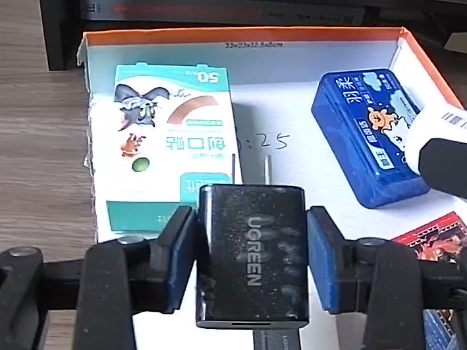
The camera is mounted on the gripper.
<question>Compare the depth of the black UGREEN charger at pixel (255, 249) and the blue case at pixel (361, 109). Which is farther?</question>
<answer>It would be the blue case.</answer>
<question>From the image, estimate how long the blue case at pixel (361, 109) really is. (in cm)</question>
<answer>Best guess, 9.3 centimetres.</answer>
